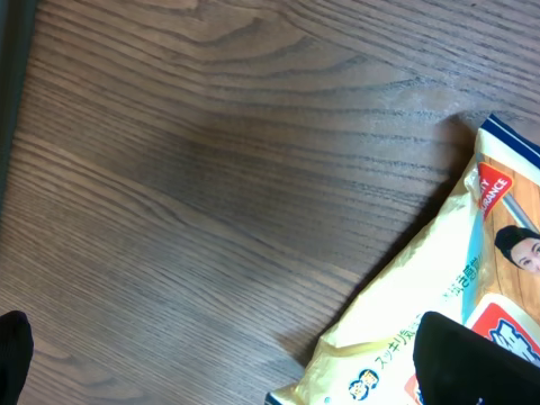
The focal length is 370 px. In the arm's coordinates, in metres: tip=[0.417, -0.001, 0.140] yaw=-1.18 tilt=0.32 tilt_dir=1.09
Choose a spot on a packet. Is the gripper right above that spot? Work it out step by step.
Packet: pixel (483, 269)
Going straight down, the gripper lands at: (262, 209)
Error right in the image ≈ 0.122 m
Error up in the image ≈ -0.022 m
Image right, in the arm's axes = (cos(yaw), sin(yaw)) = (cos(-1.18), sin(-1.18)) = (0.381, -0.925)
Image up, in the arm's axes = (-sin(yaw), cos(yaw)) = (0.925, 0.381)
Move = error right · image right + error up · image up = 0.122 · (0.381, -0.925) + (-0.022) · (0.925, 0.381) = (0.026, -0.121) m
New position = tip + move = (0.417, -0.001) + (0.026, -0.121) = (0.443, -0.122) m
Length of the move = √(0.026² + (-0.121)²) = 0.124 m
Lined up (within 0.02 m)? 0.124 ≥ 0.02, so no
